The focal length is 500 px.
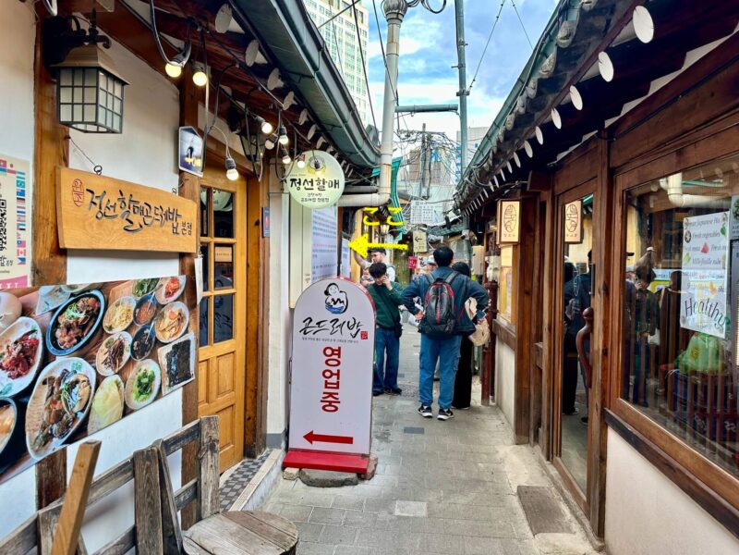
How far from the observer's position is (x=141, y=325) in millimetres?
2713

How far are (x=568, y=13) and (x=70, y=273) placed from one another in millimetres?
2468

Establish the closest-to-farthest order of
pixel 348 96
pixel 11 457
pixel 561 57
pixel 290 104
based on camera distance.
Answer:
pixel 11 457 → pixel 561 57 → pixel 290 104 → pixel 348 96

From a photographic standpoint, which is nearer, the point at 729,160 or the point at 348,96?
the point at 729,160

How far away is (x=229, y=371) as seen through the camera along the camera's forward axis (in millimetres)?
4434

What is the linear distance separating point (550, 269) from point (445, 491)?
7.68ft

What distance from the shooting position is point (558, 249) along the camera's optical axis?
4824mm

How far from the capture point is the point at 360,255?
10984 mm

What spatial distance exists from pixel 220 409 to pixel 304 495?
107 cm

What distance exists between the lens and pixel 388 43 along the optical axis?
7.79 m

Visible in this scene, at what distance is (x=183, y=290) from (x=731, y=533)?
3.01 meters

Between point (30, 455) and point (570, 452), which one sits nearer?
point (30, 455)

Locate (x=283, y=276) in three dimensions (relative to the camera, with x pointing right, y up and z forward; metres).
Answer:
(-0.85, 0.01, 4.93)

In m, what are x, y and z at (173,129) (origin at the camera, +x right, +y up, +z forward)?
(-1.18, 0.89, 3.02)

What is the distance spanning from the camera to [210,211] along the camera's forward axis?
13.4 feet

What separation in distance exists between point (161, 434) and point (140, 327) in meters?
0.71

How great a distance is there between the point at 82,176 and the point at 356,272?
31.1 ft

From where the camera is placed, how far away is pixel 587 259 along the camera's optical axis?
4.64 metres

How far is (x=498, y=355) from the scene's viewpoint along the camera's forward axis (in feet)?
24.2

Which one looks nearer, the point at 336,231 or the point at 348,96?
the point at 348,96

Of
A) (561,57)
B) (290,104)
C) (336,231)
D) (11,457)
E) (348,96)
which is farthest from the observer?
(336,231)

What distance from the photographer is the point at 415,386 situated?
8.32 m

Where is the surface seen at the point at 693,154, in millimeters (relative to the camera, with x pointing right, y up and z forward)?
(1535, 585, 2375)
